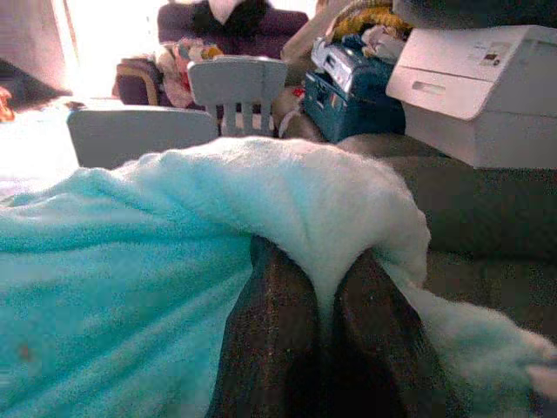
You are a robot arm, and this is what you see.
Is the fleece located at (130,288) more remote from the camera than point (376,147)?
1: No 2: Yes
1: No
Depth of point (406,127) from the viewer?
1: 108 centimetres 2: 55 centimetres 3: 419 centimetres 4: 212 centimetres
1: 108 centimetres
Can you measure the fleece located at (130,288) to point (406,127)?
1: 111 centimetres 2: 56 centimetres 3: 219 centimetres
1: 111 centimetres
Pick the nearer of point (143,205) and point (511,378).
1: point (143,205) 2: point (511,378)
2: point (511,378)
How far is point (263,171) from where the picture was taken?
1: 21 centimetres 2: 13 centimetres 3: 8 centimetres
3: 8 centimetres
